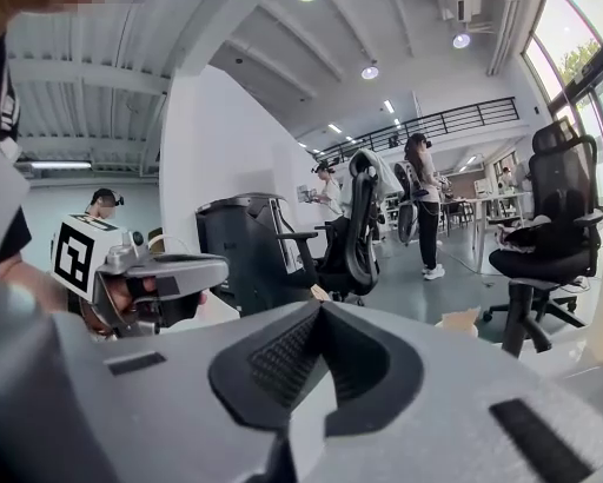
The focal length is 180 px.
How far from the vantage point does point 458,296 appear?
1.133m

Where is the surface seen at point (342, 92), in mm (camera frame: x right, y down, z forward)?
(1386, -5421, 5002)

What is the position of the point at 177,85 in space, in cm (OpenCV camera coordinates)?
(-115.7, -130.8, 105.0)

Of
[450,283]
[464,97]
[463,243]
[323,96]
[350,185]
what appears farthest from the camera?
[323,96]

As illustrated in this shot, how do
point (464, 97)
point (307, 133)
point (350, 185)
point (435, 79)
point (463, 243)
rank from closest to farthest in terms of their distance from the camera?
point (350, 185)
point (463, 243)
point (464, 97)
point (435, 79)
point (307, 133)

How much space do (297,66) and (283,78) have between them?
0.615m

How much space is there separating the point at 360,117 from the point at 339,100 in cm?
106.0

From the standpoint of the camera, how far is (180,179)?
3.988 feet

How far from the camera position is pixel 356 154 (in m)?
0.908

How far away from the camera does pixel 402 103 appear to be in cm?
447.5

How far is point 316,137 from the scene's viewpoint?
278.09 inches

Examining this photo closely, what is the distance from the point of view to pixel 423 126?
13.149ft

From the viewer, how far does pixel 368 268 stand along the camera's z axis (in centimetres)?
100.4

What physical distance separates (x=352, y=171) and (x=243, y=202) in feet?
2.493

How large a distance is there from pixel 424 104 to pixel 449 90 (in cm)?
93.5

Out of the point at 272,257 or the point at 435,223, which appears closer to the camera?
the point at 272,257

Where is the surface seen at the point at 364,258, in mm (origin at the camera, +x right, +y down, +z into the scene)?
(375, 109, 1026)

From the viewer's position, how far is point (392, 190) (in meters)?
0.893

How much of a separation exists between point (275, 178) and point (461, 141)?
5.163 metres

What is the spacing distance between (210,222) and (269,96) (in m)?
6.232

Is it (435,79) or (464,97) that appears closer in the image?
(464,97)

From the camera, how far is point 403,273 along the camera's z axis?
1.970 meters

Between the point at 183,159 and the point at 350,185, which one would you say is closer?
the point at 350,185
